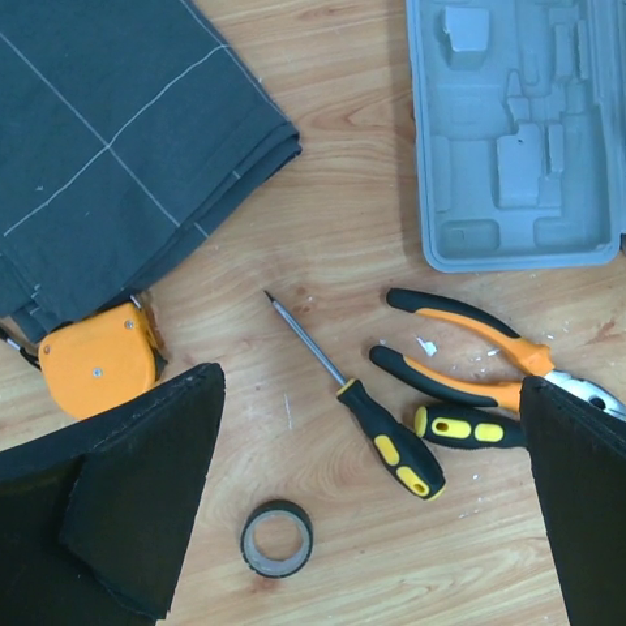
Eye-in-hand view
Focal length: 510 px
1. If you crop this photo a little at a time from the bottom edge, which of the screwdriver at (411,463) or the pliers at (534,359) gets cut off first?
the screwdriver
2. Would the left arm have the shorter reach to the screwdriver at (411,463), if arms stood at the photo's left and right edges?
no
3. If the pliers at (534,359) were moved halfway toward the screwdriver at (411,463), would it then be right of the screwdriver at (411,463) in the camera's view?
yes
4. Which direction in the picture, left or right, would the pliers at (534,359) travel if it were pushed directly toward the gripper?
left
